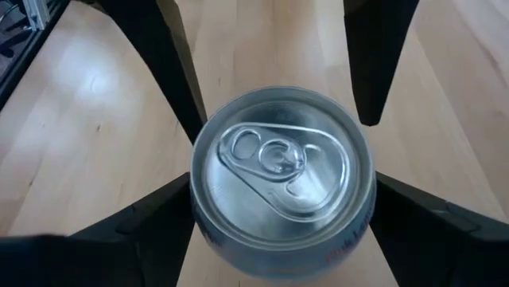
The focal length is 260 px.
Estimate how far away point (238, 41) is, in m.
0.30
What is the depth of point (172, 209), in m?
0.08
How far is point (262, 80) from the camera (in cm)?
25.7
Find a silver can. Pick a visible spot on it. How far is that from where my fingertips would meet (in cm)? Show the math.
Where the fingertips would meet: at (281, 188), depth ≈ 10.9 cm
Silver can: at (283, 186), depth ≈ 8.1 cm
Ahead = object depth - fingertip depth = 8.1 - 10.9 = -2.8 cm
Right of the fingertips ≈ -0.2 cm
Down from the fingertips ≈ -0.5 cm
Straight-line distance = √(ahead² + right² + down²) = √((-2.8)² + (-0.2)² + (-0.5)²) = 2.9 cm
